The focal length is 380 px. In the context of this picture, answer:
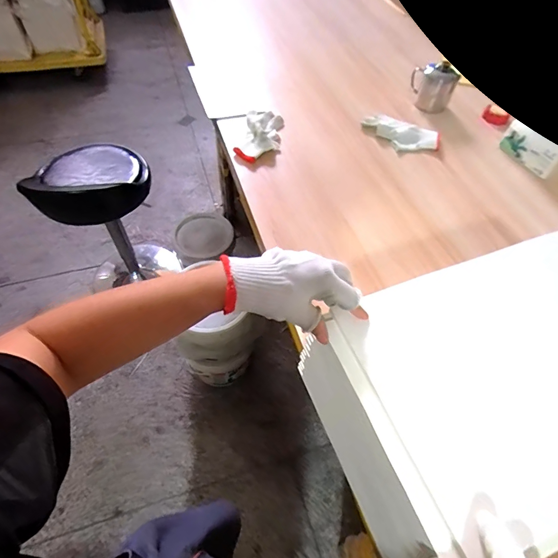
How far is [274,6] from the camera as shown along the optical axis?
126.8 cm

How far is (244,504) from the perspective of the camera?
3.825 feet

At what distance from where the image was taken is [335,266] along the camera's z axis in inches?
15.71

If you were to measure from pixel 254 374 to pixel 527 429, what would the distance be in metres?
1.11

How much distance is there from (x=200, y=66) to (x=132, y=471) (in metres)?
1.25

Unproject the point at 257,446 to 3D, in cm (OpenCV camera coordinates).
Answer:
(-7.2, 57.2, 128.1)

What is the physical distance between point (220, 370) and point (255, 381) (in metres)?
0.23

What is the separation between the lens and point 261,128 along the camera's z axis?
34.86 inches

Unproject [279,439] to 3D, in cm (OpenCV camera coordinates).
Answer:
(0.1, 55.4, 129.4)

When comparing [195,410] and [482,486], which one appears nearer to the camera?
[482,486]

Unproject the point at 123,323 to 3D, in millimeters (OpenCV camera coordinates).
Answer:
(-141, 41, 341)

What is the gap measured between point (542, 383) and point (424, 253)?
381 millimetres

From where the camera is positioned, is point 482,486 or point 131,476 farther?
point 131,476

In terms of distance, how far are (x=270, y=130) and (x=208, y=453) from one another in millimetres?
1028

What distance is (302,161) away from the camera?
0.88 metres

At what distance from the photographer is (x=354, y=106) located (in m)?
1.00

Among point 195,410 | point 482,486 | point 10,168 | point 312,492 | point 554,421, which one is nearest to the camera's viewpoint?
point 482,486

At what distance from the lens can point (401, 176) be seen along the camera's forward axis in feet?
2.86

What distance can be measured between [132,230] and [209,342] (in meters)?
0.98

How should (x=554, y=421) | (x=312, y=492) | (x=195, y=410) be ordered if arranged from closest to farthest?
(x=554, y=421) → (x=312, y=492) → (x=195, y=410)

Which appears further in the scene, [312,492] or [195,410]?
[195,410]

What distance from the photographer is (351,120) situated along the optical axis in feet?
3.19

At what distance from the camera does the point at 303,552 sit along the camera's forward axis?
1115 millimetres
